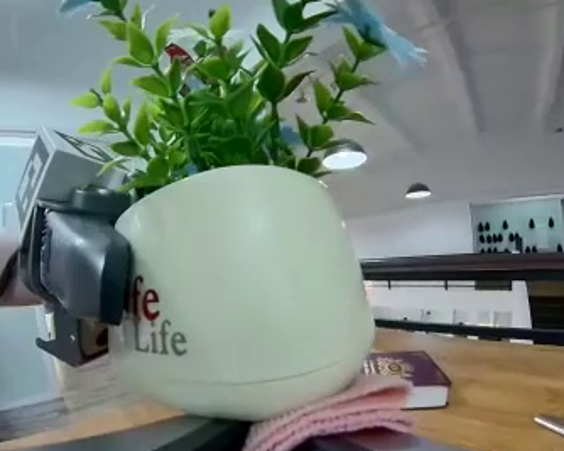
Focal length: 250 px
cream pot (x, y) ... (230, 286)
point (249, 362) z distance from camera ... 0.06 m
